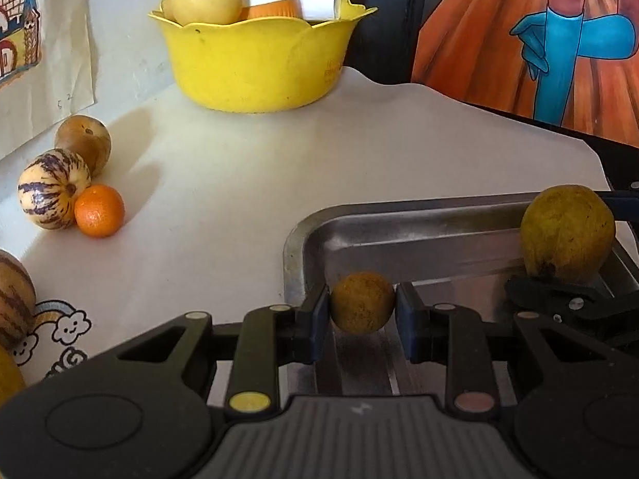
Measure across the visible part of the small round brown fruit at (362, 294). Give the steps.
Physical span: about 2.3 cm
Opposite edges: (362, 272), (362, 334)
Apparent span = 334 - 272 = 62 px
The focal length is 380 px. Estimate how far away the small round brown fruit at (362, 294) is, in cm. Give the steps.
Distance from the camera = focal length * physical span / apparent span = 380 * 2.3 / 62 = 14.1 cm
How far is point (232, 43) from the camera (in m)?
0.261
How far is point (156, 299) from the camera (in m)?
0.169
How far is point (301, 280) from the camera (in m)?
0.181
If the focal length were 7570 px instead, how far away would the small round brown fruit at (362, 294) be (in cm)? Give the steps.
Distance from the camera = focal length * physical span / apparent span = 7570 * 2.3 / 62 = 280.8 cm
